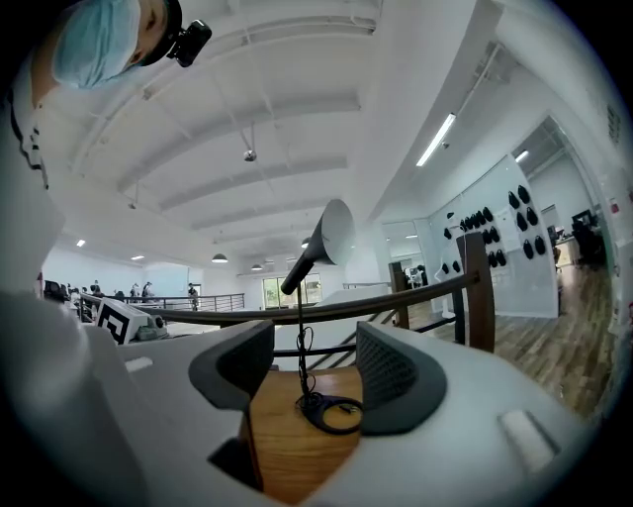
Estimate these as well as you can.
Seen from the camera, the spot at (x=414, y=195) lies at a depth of 3745 millimetres.
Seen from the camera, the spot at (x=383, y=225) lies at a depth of 3674 millimetres.
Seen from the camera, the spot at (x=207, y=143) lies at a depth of 2171 millimetres.
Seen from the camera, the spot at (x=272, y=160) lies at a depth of 3097 millimetres.
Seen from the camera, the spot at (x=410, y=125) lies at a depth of 1013 millimetres.
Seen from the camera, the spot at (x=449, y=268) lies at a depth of 2807 millimetres.
